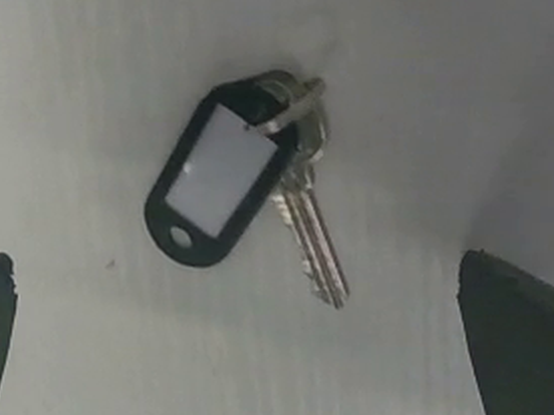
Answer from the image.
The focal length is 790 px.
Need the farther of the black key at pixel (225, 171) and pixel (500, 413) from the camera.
black key at pixel (225, 171)
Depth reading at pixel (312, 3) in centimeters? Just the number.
14.4
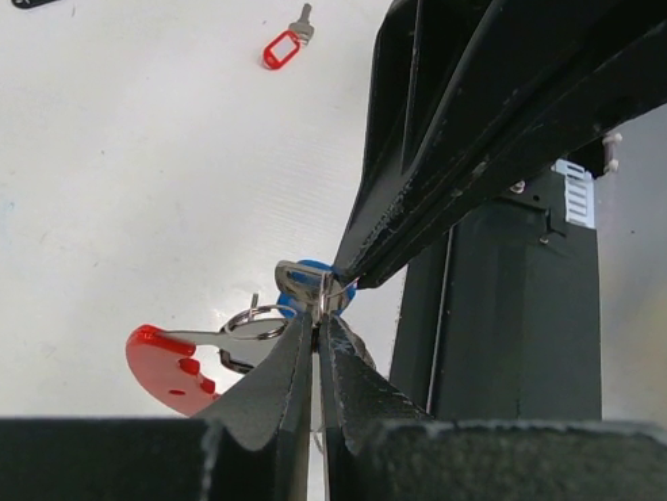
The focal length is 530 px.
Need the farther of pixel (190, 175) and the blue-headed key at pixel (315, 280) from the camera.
pixel (190, 175)
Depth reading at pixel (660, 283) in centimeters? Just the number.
46.7
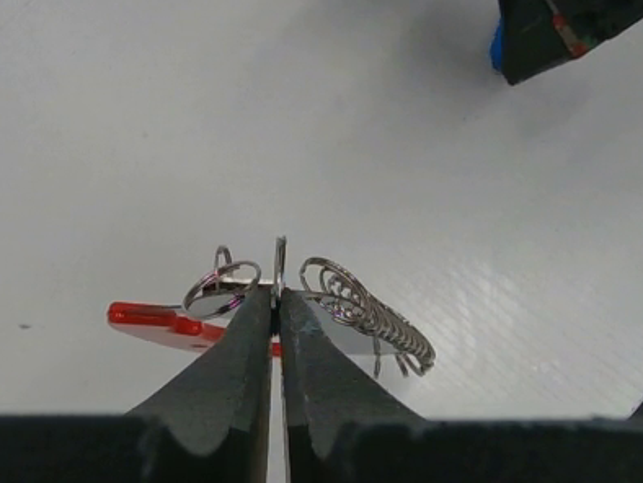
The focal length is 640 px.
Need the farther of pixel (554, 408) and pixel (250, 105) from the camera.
pixel (250, 105)
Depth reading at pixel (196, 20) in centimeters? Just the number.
40.8
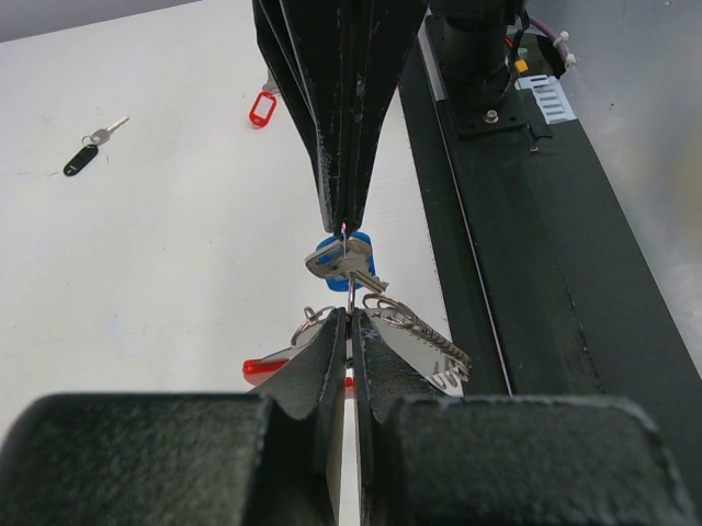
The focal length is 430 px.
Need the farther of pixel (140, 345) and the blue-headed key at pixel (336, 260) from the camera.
pixel (140, 345)
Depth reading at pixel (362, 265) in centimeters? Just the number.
16.6
